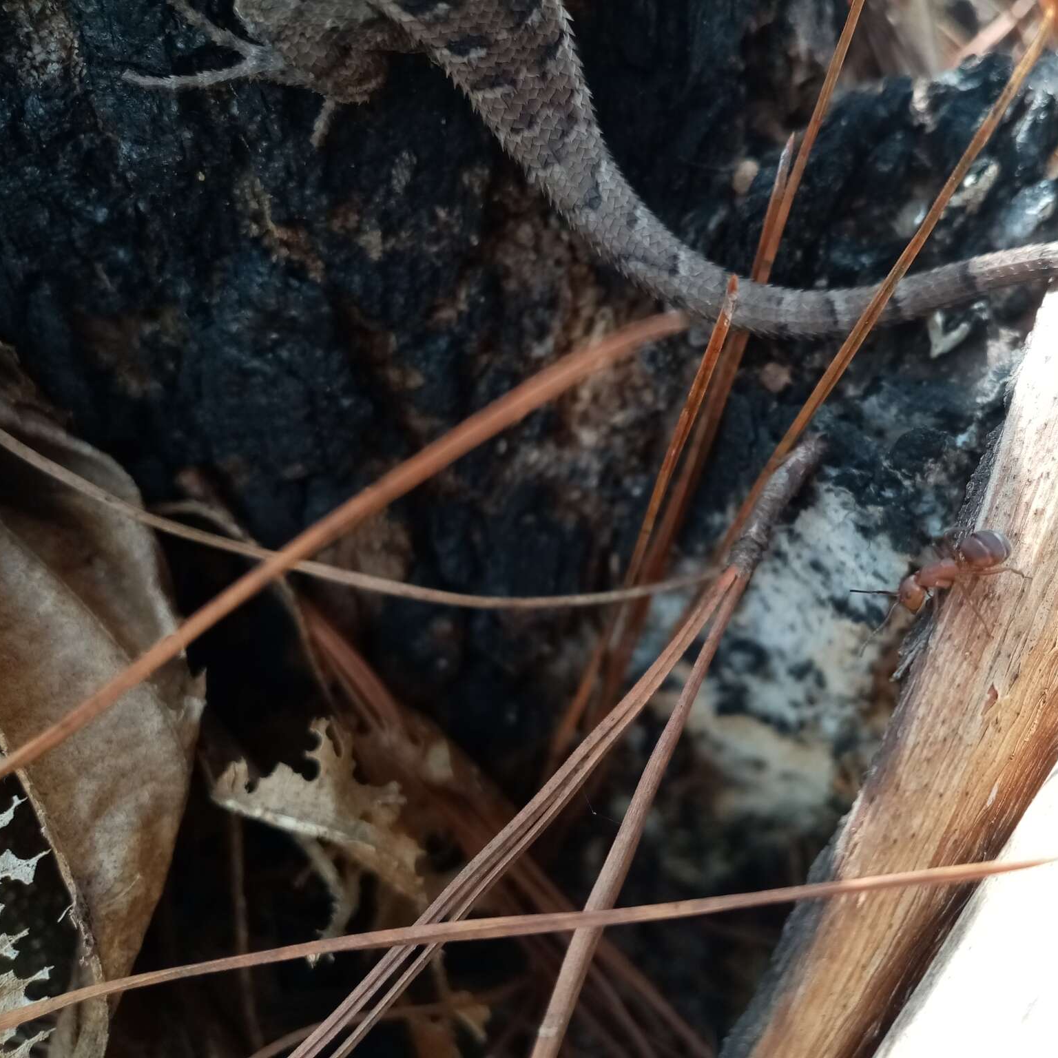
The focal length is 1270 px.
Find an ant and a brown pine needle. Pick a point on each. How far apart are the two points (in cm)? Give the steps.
Ant: at (950, 572), depth ≈ 11.0 cm
Brown pine needle: at (898, 271), depth ≈ 10.8 cm
Offset in the image plane ≈ 2.6 cm
Depth offset = 11.0 − 10.8 = 0.2 cm
Total distance = √(offset in the image plane² + depth offset²) = √(2.6² + 0.2²) = 2.6 cm
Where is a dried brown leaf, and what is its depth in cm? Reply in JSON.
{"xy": [329, 810], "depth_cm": 11.9}
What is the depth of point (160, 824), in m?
0.113
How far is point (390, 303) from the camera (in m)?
0.129
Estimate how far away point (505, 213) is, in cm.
13.3
